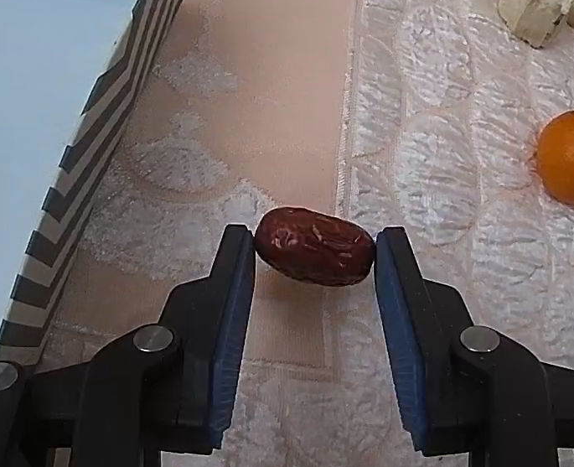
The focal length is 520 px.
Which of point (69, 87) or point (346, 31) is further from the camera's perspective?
point (346, 31)

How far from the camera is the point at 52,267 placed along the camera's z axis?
11.5 centimetres

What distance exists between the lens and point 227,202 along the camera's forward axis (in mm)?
147

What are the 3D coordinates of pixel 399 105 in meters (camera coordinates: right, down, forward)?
(0.037, -0.042, 0.163)

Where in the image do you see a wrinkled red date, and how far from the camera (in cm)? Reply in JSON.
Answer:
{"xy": [311, 255], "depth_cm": 11.8}

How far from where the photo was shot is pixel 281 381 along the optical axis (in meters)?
0.138

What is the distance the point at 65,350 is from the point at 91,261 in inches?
1.05

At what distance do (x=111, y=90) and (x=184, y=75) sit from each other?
0.039 m

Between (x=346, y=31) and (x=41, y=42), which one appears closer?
(x=41, y=42)

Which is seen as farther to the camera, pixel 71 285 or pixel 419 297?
pixel 71 285

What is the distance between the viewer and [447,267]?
15.3 centimetres

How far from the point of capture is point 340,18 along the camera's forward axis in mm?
168

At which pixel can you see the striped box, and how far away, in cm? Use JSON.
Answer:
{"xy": [118, 110], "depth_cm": 13.0}

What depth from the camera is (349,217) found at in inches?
5.97

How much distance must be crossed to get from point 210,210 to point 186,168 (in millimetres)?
14

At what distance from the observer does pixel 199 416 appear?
0.074 m

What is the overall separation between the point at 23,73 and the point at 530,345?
18.3 centimetres

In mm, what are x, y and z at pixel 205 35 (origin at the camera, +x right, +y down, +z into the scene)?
(-27, -63, 158)

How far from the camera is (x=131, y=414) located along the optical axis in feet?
0.225
